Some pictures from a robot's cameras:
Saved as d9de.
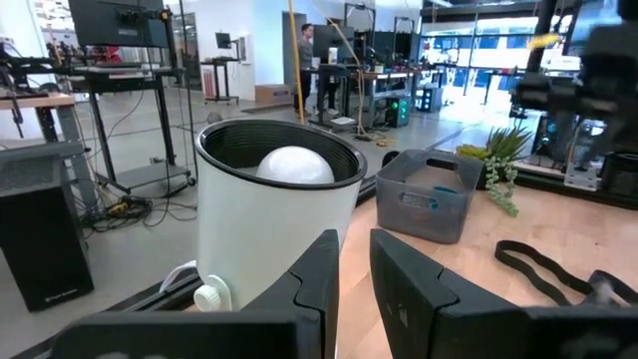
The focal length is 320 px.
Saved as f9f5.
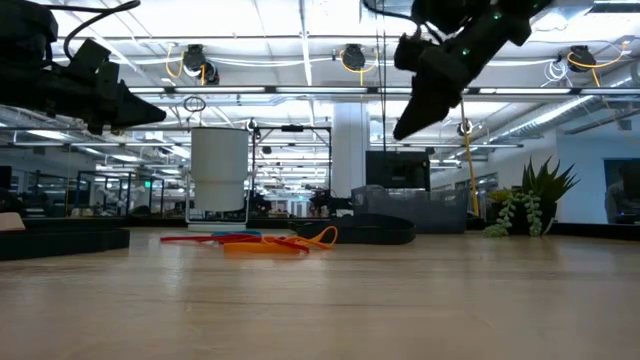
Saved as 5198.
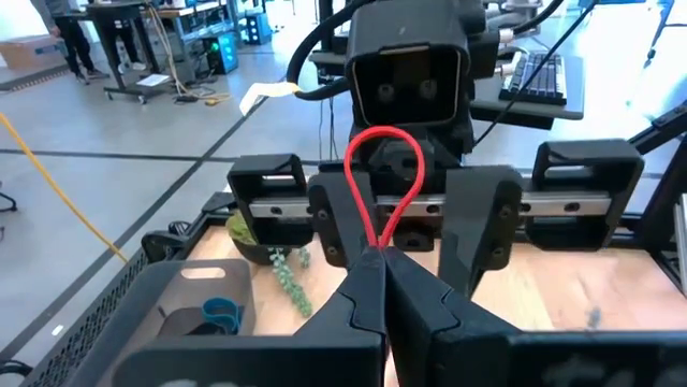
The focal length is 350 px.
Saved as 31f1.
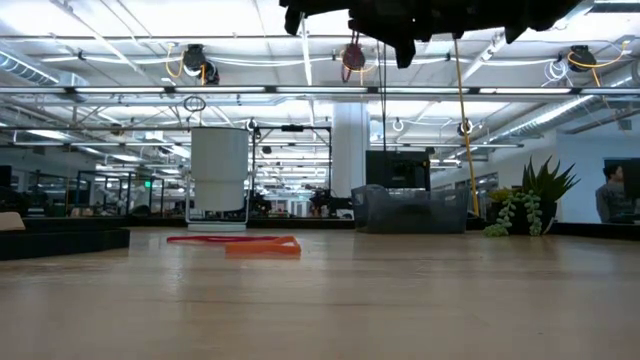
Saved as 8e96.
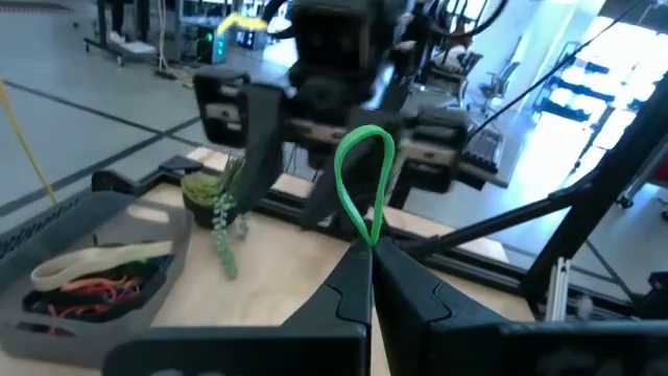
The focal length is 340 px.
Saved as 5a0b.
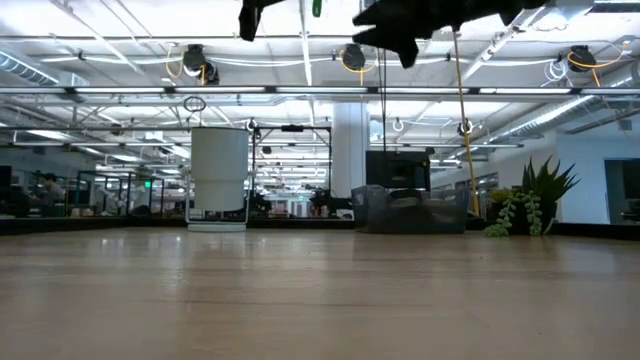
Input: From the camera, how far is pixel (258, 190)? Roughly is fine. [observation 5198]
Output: 19 cm
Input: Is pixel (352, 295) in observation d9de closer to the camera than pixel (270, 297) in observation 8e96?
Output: yes
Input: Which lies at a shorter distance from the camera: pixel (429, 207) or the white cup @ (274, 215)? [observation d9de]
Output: the white cup @ (274, 215)
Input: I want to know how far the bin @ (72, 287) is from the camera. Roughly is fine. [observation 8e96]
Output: 37 cm
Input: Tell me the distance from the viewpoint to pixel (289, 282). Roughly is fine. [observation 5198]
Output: 49 cm
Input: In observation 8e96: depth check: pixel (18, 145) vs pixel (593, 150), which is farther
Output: pixel (593, 150)
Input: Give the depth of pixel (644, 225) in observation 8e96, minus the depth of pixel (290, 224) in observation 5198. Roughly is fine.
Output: 336 cm
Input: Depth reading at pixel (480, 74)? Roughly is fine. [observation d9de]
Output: 483 cm
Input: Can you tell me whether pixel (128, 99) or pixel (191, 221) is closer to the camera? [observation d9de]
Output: pixel (191, 221)
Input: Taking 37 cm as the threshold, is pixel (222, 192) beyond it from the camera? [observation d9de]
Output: no
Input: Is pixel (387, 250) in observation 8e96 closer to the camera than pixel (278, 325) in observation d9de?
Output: no
